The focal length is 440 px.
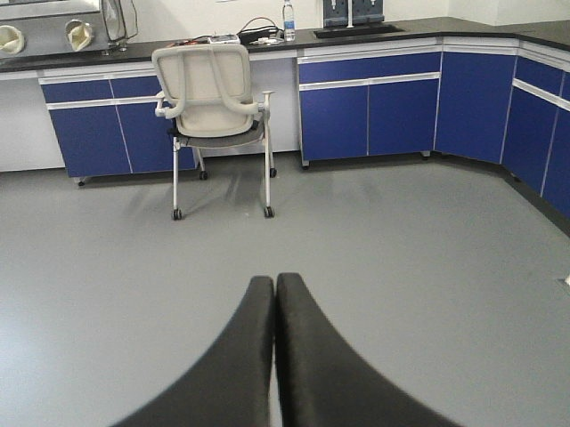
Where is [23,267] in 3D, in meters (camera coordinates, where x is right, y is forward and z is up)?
(-1.118, 1.979, -0.328)

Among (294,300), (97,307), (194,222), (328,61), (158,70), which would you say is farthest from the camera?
(328,61)

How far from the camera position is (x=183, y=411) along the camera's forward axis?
0.199 ft

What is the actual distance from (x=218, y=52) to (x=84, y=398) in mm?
1363

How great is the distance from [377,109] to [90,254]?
1.68 meters

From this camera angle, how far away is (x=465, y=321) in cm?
144.9

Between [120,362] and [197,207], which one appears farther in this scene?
[197,207]

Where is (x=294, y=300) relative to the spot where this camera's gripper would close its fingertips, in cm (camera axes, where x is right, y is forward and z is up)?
(0.4, -2.1, 0.6)

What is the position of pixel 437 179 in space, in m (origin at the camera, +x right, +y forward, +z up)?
(0.892, 2.416, 0.081)

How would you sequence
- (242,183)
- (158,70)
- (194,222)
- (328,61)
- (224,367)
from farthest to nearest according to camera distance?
1. (242,183)
2. (328,61)
3. (194,222)
4. (158,70)
5. (224,367)

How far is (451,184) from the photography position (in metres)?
2.33

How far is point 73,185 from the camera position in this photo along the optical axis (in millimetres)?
2803

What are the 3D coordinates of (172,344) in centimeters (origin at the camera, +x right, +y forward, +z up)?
(-33.8, 146.3, -50.0)

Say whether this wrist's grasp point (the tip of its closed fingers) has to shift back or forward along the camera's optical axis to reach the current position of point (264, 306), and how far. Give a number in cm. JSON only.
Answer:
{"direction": "back", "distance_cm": 2.4}

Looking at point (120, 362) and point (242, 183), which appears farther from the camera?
point (242, 183)

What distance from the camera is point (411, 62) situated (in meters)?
2.39

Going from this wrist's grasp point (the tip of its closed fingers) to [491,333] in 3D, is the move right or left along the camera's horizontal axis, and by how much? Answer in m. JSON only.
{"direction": "right", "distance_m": 0.680}

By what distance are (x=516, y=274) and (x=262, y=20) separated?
2033mm

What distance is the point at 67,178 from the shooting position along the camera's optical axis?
9.562 ft

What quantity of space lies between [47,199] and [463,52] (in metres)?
2.46

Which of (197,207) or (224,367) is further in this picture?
(197,207)

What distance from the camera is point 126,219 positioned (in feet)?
7.56

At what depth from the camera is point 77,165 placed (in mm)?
2639

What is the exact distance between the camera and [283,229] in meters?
2.07

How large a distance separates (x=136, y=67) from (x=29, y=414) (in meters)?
1.71

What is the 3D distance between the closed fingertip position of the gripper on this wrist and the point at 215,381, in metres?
0.05

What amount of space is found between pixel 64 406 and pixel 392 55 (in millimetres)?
2138
